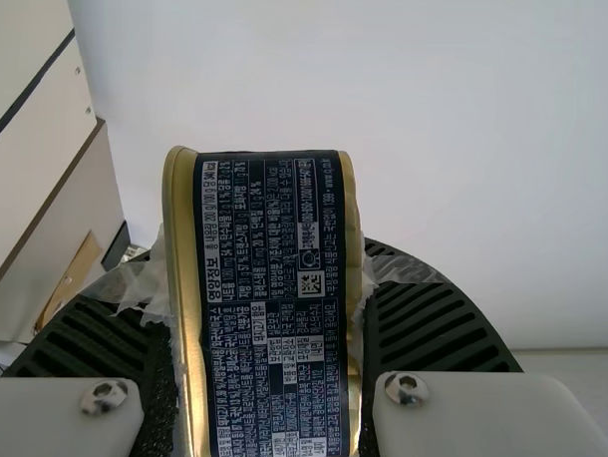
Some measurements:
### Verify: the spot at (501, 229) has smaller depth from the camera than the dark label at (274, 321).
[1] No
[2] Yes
1

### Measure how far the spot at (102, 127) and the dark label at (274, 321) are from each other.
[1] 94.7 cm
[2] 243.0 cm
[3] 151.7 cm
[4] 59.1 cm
1

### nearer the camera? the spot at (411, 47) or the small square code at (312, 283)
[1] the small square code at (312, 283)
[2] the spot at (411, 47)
1

